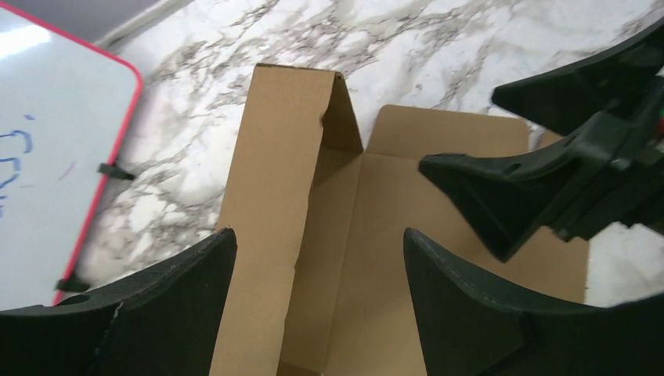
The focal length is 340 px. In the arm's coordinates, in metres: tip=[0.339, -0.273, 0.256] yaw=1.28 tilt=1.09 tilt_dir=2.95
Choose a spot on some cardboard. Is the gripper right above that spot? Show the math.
Cardboard: pixel (323, 200)
Going straight down, the gripper lands at: (365, 252)
Offset right in the picture ≈ -0.047 m
Offset up in the picture ≈ 0.061 m
Picture right, in the arm's axes = (cos(yaw), sin(yaw)) = (cos(1.28), sin(1.28)) = (0.287, 0.958)
Picture up, in the arm's axes = (-sin(yaw), cos(yaw)) = (-0.958, 0.287)
Move = offset right × picture right + offset up × picture up = -0.047 × (0.287, 0.958) + 0.061 × (-0.958, 0.287) = (-0.072, -0.028) m
New position = tip + move = (0.339, -0.273) + (-0.072, -0.028) = (0.267, -0.301) m
Length of the move = √((-0.072)² + (-0.028)²) = 0.077 m
Lined up (within 0.02 m)? 0.077 ≥ 0.02, so no
